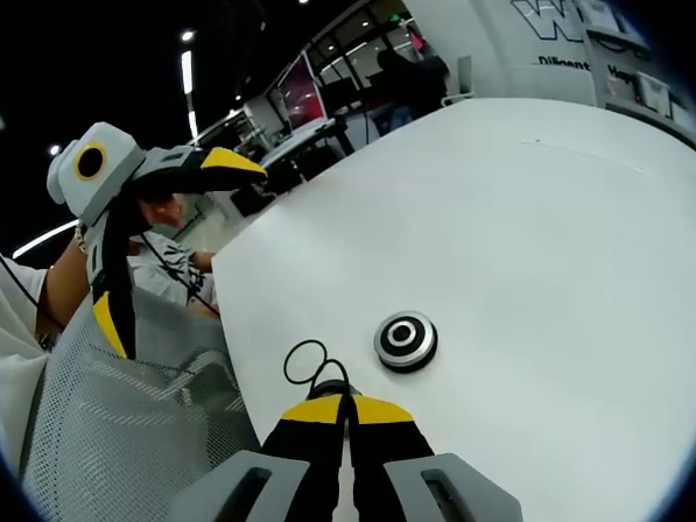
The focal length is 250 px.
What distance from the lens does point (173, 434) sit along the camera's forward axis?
130 millimetres

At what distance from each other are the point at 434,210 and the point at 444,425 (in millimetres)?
232

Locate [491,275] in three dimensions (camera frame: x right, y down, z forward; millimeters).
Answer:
(117, 11, 177)

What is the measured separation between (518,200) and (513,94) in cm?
160.3

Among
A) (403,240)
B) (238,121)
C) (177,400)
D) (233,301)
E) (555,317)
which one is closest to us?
(555,317)

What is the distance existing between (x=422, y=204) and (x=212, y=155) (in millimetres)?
245

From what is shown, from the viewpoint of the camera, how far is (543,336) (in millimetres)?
121

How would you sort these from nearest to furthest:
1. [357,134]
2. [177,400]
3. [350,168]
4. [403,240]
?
[177,400]
[403,240]
[350,168]
[357,134]

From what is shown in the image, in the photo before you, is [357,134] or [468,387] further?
[357,134]

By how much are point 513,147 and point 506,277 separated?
0.996ft

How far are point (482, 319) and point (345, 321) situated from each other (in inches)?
4.48

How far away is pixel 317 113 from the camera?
1.976ft

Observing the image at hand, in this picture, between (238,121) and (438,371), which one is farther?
(238,121)

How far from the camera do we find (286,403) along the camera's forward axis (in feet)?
0.554

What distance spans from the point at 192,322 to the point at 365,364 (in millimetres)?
249

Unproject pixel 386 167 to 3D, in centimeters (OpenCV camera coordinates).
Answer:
(7.5, -18.4, 45.5)

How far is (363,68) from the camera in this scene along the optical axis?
8.869ft

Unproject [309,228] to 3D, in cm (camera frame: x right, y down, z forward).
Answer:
(-6.1, -5.1, 38.4)

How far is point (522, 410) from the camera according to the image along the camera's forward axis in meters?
0.096

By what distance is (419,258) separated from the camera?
230 millimetres

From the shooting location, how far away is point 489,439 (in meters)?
0.094

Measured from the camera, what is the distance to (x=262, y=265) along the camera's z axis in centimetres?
36.3

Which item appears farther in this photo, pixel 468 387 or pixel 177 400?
pixel 177 400
